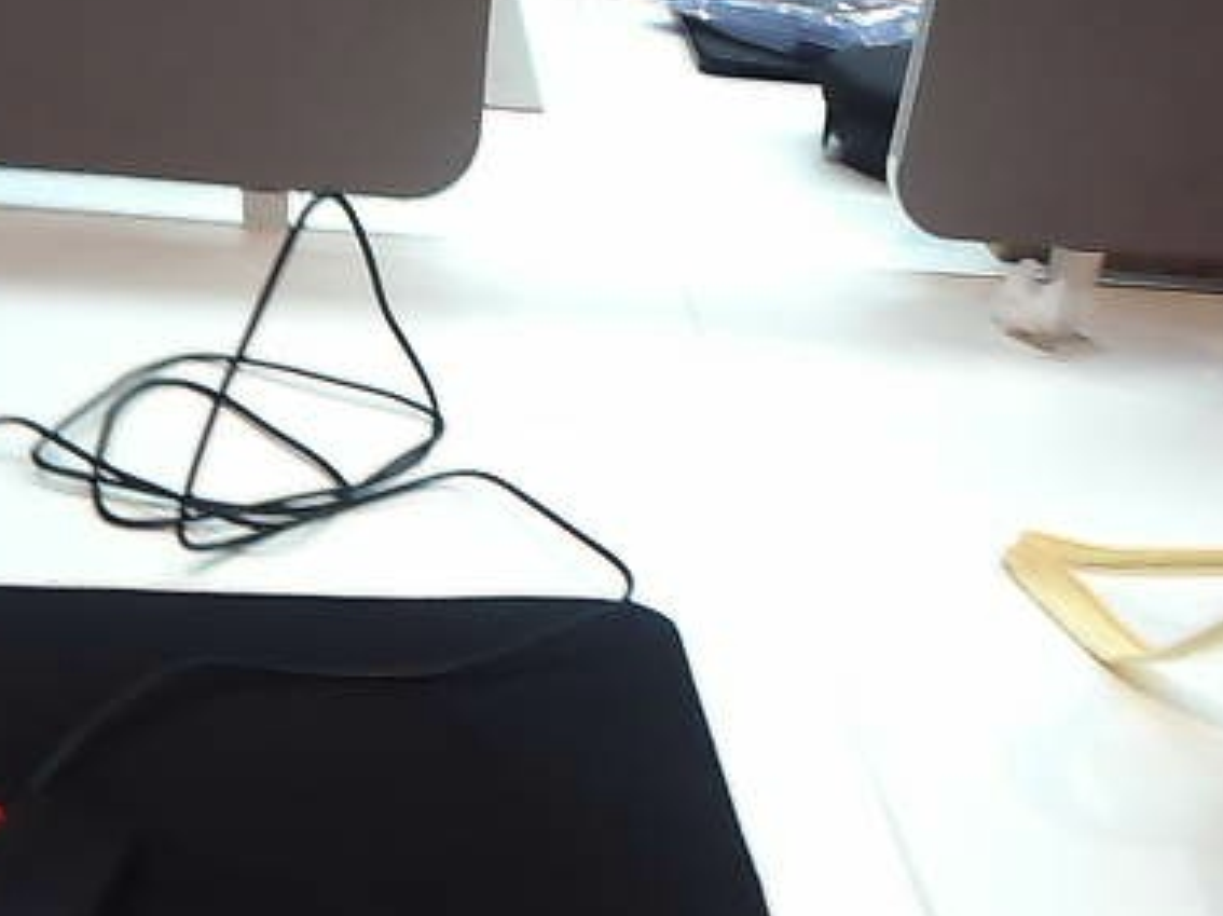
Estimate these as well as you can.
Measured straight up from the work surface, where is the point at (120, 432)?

about 0.0 inches

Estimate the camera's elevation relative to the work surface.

about 9.3 inches

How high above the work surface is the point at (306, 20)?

about 4.0 inches

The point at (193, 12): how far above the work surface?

about 4.0 inches

